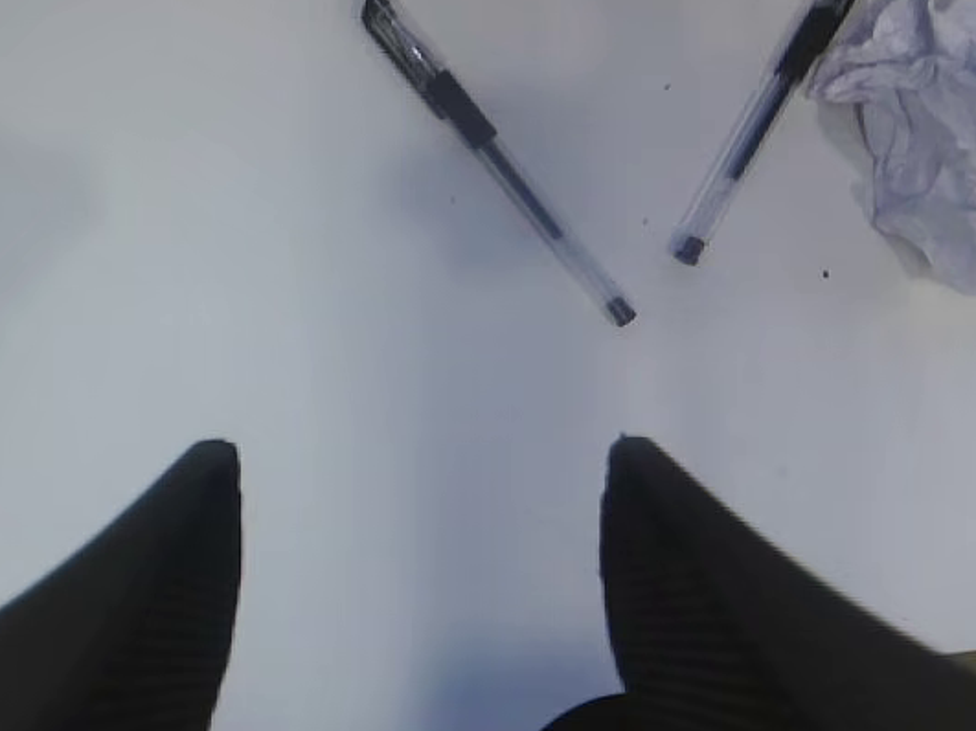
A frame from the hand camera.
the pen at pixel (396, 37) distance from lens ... 32 cm
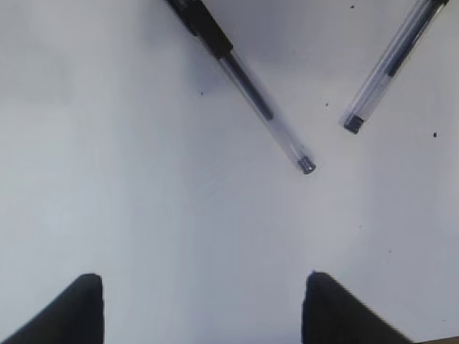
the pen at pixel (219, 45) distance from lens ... 24 cm
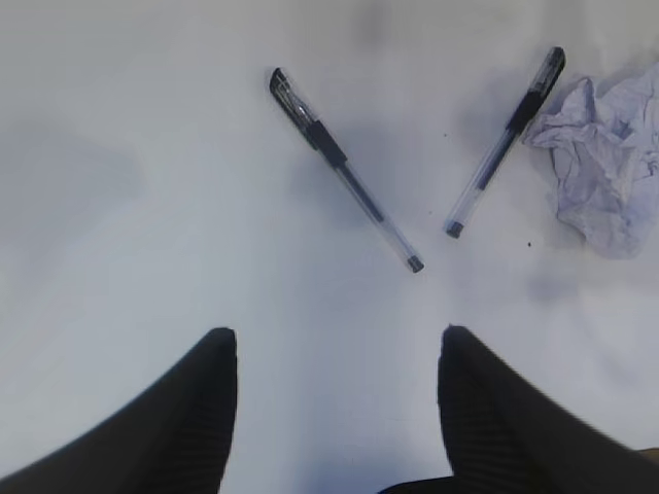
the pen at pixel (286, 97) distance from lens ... 31 cm
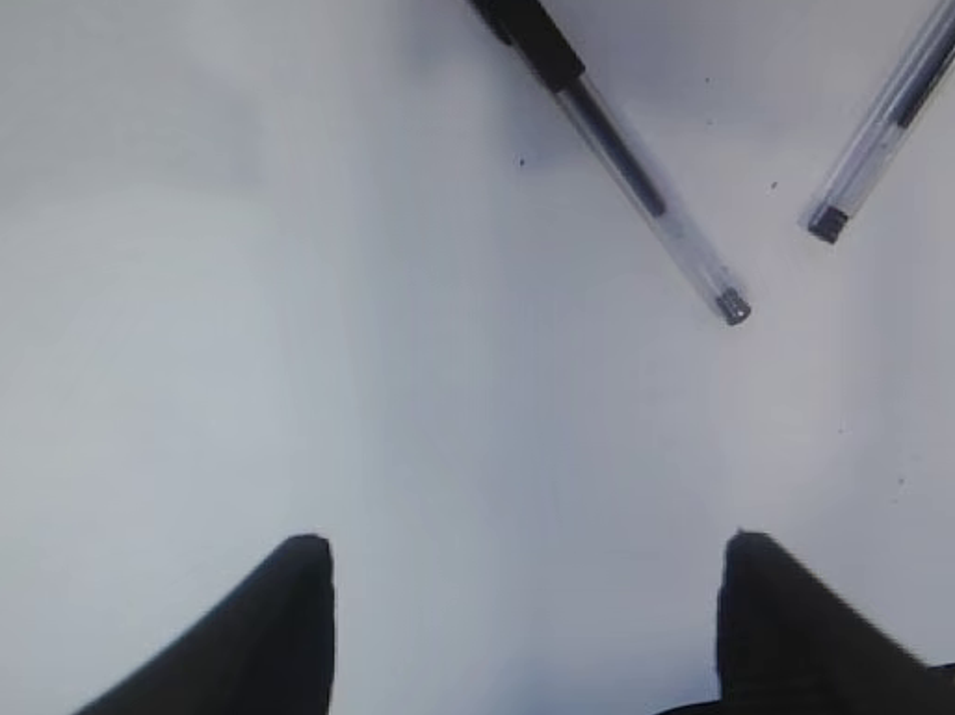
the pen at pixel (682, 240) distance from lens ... 26 cm
